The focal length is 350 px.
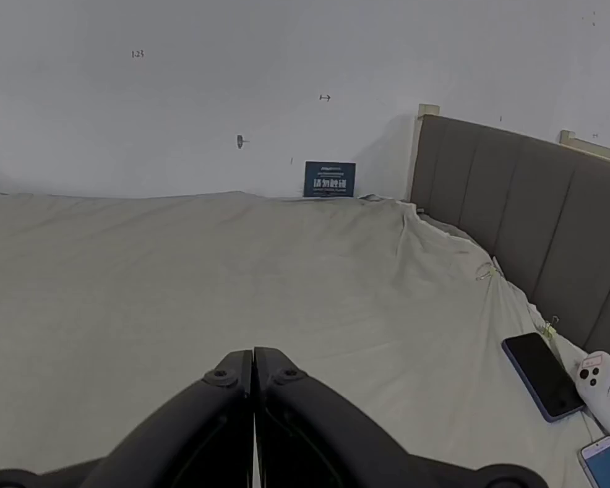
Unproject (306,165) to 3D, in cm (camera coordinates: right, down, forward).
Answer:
(0.7, -26.3, 116.1)

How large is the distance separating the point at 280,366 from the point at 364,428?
33 mm

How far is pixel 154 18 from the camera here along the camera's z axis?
865 mm

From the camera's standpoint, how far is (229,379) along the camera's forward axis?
88 mm

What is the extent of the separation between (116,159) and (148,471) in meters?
1.185

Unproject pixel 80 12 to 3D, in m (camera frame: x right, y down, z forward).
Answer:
(-0.710, -0.732, 0.795)

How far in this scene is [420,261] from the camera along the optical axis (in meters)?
0.741

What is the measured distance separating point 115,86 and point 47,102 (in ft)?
0.859

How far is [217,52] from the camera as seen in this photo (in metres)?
0.953

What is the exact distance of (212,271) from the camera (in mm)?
660

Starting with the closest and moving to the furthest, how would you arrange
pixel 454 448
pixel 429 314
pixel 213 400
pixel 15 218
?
pixel 213 400, pixel 454 448, pixel 429 314, pixel 15 218

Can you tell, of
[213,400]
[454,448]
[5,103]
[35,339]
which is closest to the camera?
[213,400]

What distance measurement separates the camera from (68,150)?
38.53 inches

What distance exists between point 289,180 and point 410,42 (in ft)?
2.108

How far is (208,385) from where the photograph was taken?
0.277ft

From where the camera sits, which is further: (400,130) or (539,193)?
(400,130)

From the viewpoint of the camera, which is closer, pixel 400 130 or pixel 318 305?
pixel 318 305

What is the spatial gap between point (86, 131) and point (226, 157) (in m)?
0.490

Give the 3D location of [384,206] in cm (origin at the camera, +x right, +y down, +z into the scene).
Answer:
(24.8, -11.3, 107.6)

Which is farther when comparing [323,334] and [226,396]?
[323,334]

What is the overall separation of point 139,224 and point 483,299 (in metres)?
0.792

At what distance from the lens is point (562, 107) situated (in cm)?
125.6

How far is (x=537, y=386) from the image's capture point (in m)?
0.419
